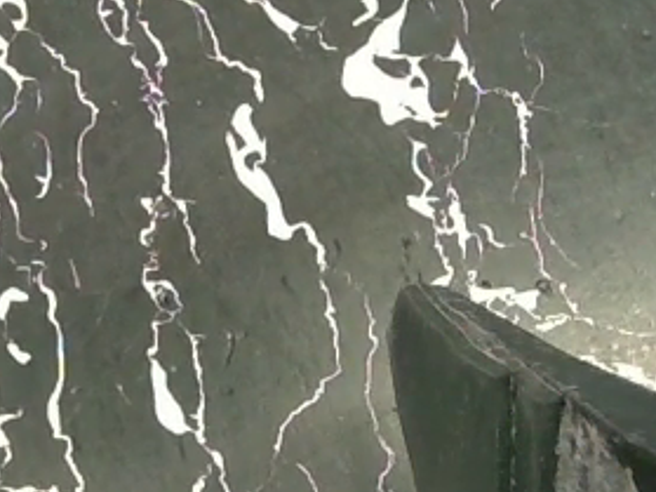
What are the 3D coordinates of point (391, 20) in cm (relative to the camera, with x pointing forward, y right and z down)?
(31.9, 2.1, -7.7)

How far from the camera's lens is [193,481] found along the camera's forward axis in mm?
301

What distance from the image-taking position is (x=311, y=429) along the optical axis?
294 mm

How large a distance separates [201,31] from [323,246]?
97 mm

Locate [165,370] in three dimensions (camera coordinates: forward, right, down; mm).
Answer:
(313, -55, 42)

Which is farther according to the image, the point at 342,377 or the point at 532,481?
the point at 342,377

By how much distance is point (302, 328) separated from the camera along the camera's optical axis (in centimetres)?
30.3

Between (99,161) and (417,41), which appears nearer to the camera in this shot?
(417,41)

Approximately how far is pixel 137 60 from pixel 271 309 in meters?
0.11

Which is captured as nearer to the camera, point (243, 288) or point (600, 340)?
point (600, 340)

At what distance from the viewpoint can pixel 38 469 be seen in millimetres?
318

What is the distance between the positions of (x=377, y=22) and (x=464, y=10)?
1.14 inches

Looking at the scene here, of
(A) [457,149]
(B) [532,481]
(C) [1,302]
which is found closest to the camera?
(B) [532,481]

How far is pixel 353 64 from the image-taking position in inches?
12.56

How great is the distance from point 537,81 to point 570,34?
1.8cm

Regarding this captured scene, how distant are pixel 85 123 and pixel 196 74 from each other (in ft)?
0.16

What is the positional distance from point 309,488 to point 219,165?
113 mm

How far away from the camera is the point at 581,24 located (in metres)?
0.30

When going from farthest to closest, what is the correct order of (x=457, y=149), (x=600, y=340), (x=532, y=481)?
(x=457, y=149)
(x=600, y=340)
(x=532, y=481)

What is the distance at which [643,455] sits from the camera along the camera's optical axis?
84mm

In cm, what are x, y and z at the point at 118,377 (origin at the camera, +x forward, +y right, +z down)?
(31.7, -7.3, 4.6)

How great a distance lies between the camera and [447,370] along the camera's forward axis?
0.13 meters

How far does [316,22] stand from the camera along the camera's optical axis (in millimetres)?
327
